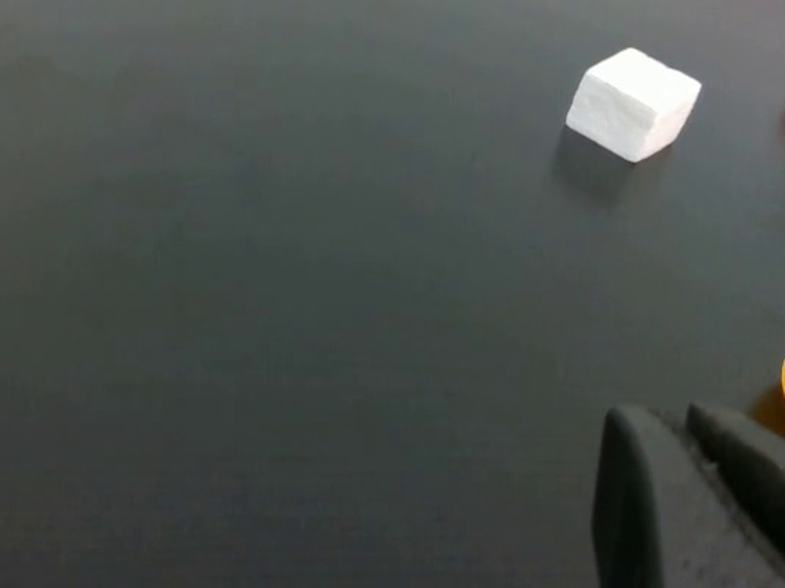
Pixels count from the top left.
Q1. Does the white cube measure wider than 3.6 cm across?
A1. Yes

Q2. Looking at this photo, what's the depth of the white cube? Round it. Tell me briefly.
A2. Somewhere near 36 cm.

